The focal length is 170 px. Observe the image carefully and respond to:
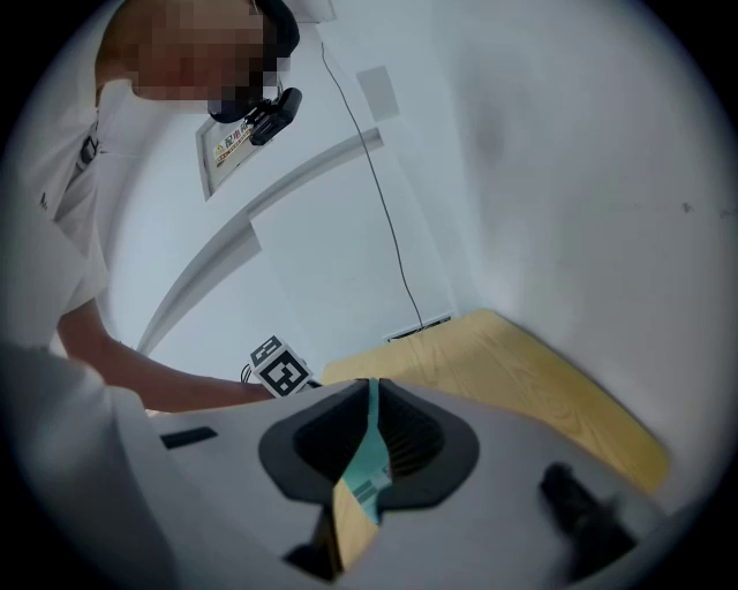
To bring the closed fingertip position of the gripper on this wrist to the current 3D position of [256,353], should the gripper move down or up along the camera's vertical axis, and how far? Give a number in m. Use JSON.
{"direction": "down", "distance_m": 0.040}

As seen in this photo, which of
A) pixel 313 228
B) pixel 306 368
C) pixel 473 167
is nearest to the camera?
pixel 306 368

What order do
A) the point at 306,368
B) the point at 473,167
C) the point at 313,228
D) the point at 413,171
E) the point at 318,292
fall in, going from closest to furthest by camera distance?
1. the point at 306,368
2. the point at 473,167
3. the point at 413,171
4. the point at 313,228
5. the point at 318,292

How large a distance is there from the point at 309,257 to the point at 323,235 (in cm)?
11.1

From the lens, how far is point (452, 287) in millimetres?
625

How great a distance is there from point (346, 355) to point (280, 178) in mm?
841

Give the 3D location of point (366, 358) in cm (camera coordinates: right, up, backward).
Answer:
(-2.0, -21.7, -56.2)

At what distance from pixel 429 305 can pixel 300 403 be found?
0.699 meters

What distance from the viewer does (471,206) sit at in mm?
421

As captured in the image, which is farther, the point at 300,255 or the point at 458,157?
the point at 300,255

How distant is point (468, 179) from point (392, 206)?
311 mm

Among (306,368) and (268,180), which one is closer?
(306,368)

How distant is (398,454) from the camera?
7.6cm

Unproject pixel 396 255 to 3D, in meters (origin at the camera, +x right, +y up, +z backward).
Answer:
(0.095, 0.154, -0.672)

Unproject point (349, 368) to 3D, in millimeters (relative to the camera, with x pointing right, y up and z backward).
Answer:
(-72, -242, -540)

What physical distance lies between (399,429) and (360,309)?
67.0cm

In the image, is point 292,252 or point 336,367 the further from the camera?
point 292,252

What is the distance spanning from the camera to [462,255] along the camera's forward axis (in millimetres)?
588

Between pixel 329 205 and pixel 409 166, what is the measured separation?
0.344 m

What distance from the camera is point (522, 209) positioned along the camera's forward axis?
0.245m

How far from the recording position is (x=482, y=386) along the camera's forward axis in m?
0.284

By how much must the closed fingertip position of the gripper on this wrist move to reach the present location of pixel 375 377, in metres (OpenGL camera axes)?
(0.016, -0.175, -0.343)

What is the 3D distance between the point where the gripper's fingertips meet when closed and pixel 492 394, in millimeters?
304

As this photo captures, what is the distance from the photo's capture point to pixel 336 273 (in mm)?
714

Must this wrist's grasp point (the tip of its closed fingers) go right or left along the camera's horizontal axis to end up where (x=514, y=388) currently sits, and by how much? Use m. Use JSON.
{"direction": "right", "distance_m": 0.268}

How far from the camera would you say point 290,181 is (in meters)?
0.625

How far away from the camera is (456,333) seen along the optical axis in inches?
19.20
